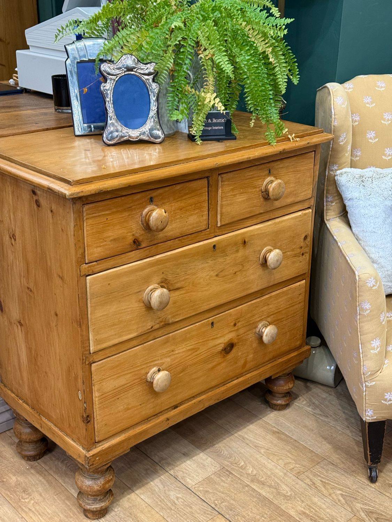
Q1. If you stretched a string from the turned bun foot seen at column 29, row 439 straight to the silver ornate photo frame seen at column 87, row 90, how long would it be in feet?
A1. 3.1 feet

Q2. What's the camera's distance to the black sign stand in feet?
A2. 7.4 feet

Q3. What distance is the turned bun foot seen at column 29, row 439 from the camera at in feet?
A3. 8.0 feet

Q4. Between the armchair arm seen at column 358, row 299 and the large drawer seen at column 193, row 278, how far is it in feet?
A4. 1.4 feet

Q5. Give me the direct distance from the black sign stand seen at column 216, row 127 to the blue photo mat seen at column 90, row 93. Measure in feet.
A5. 1.0 feet

